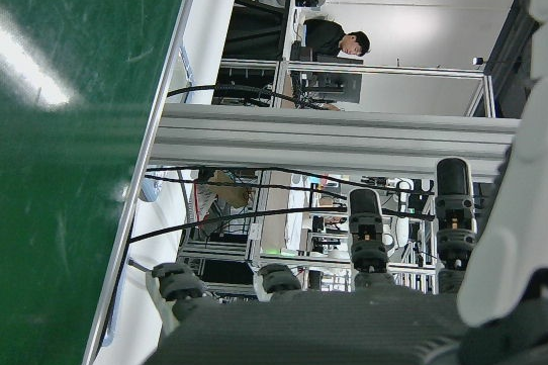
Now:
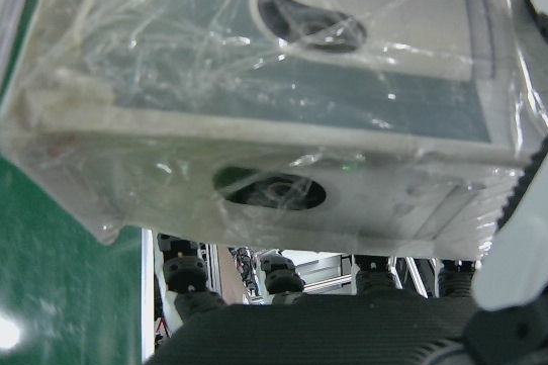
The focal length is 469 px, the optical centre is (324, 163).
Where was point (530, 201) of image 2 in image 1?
moved
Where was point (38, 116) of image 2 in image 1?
out of view
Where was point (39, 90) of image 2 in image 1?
out of view
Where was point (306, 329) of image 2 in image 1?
moved
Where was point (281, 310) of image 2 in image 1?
on the gripper
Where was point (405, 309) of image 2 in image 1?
on the gripper
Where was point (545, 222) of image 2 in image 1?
moved
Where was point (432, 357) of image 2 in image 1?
on the gripper
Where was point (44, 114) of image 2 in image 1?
out of view
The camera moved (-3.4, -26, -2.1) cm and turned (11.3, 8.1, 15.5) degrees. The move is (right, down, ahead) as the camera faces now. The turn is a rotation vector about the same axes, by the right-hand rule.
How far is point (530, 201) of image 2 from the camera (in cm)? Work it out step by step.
Match in image 1: it moved, so can't triangulate
Depth: about 12.2 cm
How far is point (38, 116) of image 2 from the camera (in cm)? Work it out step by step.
Match in image 1: out of view, so can't triangulate
Depth: about 21.1 cm
